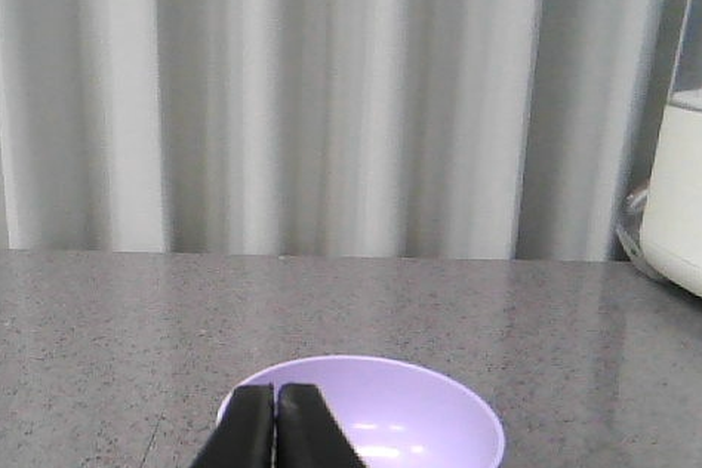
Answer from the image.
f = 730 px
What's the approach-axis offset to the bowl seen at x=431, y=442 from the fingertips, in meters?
0.218 meters.
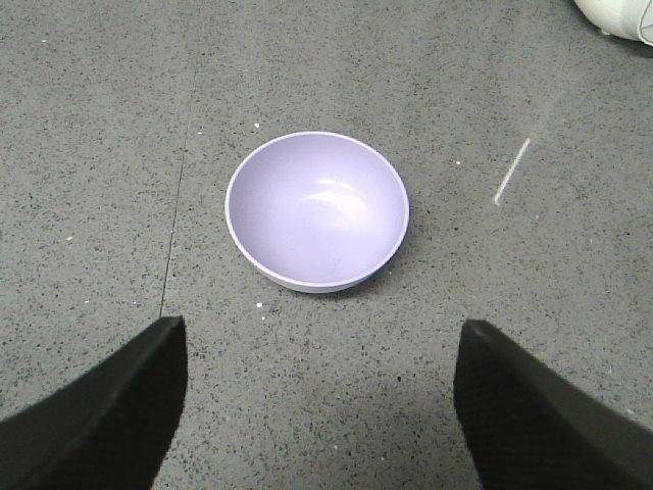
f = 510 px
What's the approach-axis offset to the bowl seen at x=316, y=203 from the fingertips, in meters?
0.294 meters.
